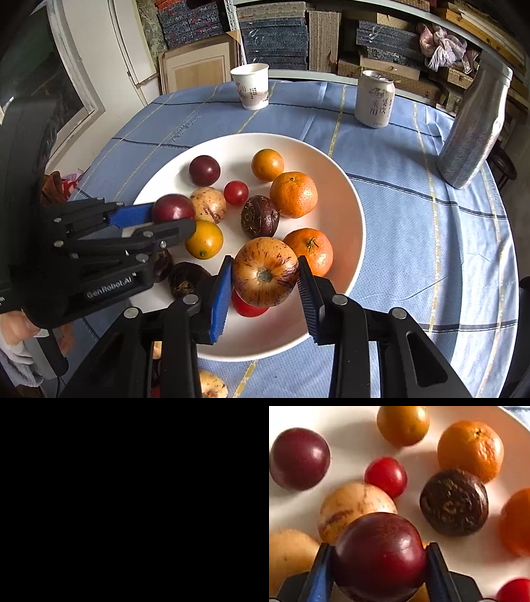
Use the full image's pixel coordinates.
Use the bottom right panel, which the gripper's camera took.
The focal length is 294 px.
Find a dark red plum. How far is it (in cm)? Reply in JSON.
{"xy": [377, 556], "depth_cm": 10.2}
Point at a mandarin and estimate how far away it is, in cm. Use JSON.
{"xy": [527, 521], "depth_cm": 16.0}
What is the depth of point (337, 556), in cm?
10.8
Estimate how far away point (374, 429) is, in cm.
22.2
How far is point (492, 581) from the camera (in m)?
0.171
